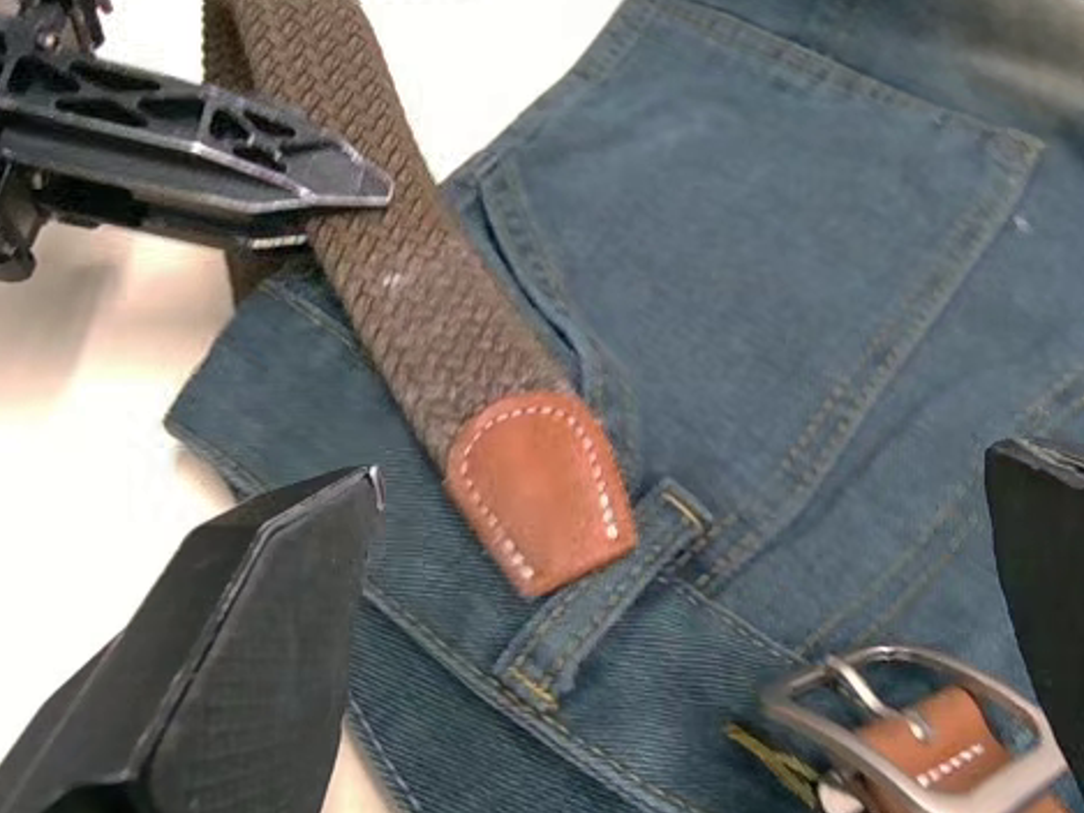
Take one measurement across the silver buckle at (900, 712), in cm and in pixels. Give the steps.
Actual size ≈ 3.8 cm
Edges: (822, 663), (1035, 798)
Size in pixels = √((1035 - 822)² + (798 - 663)²) = 252 px
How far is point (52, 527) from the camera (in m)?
0.185
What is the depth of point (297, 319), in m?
0.199
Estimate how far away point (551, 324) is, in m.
0.202
